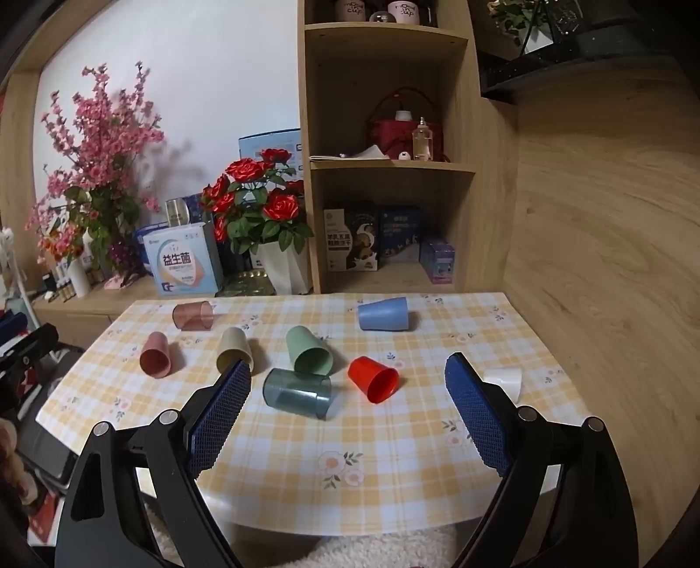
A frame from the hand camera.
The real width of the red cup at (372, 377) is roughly 5.5 centimetres.
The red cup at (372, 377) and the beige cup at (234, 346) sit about 24.6 centimetres from each other.
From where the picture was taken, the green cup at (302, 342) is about 46.0 centimetres away.
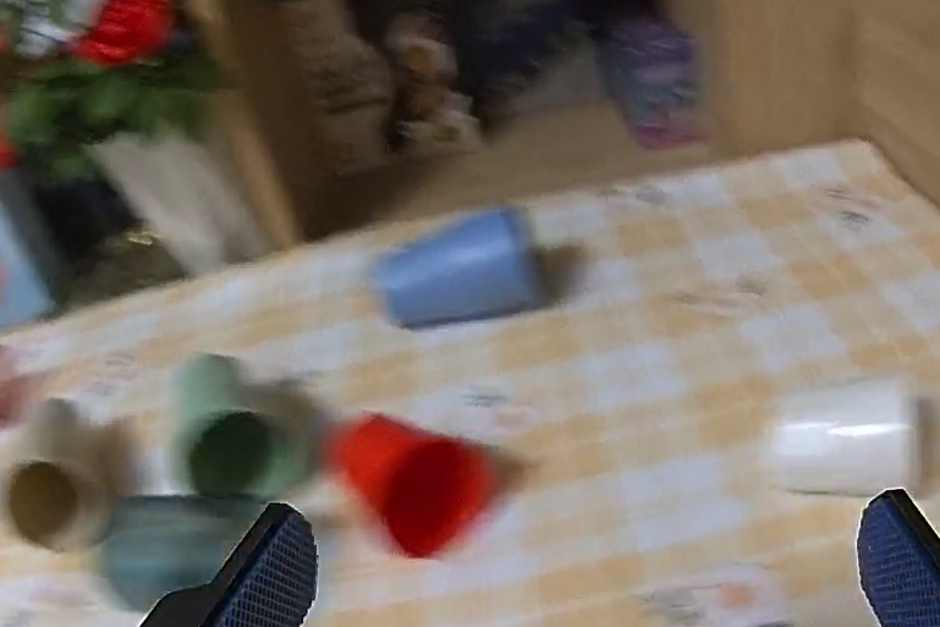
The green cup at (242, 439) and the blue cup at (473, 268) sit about 18.7 centimetres from each other.
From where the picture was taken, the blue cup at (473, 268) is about 49.8 centimetres away.
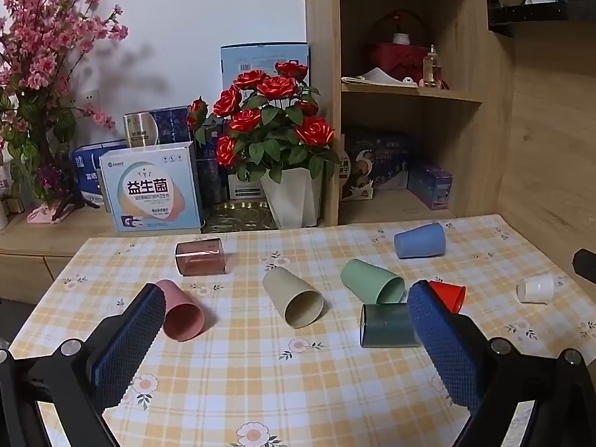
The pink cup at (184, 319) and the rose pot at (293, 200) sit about 39.5 centimetres from each other.
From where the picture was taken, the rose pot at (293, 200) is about 74.2 centimetres away.
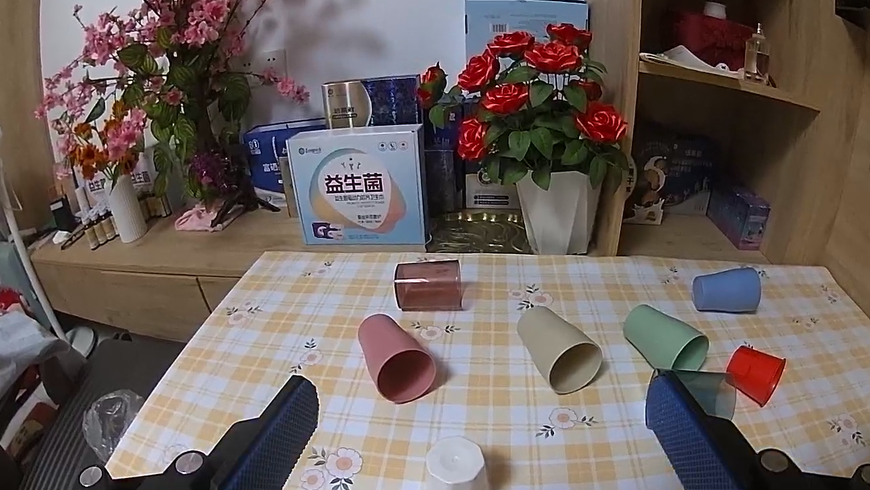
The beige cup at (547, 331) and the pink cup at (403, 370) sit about 17.7 centimetres from each other.
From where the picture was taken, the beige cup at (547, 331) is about 46.5 centimetres away.
